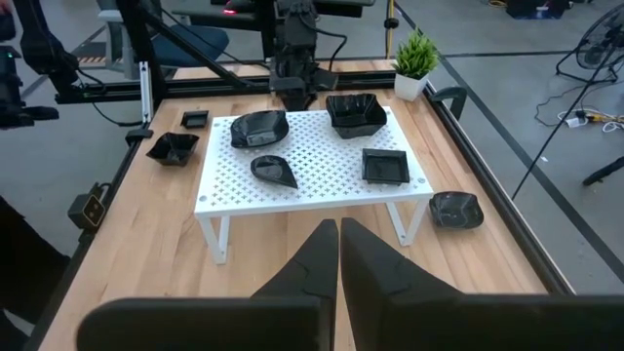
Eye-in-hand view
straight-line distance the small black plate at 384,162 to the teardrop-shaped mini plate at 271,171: 0.159 m
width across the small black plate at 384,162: 0.062 m
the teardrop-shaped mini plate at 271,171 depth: 0.427 m
